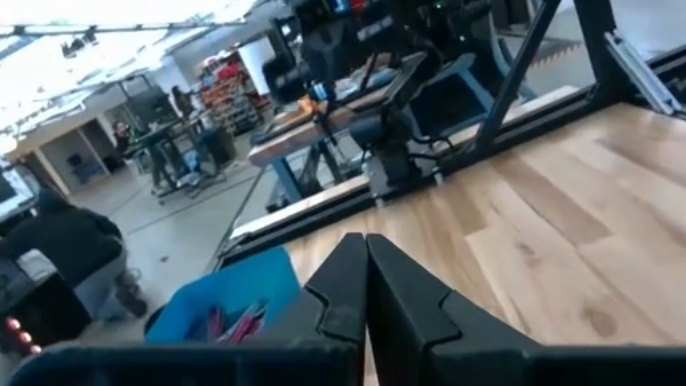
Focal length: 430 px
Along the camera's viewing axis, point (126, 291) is 3.18 m out.
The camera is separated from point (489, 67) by 1.72 m.
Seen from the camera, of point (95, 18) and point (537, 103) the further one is point (95, 18).
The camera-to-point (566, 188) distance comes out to 0.55 m.
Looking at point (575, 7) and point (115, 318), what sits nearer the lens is point (575, 7).
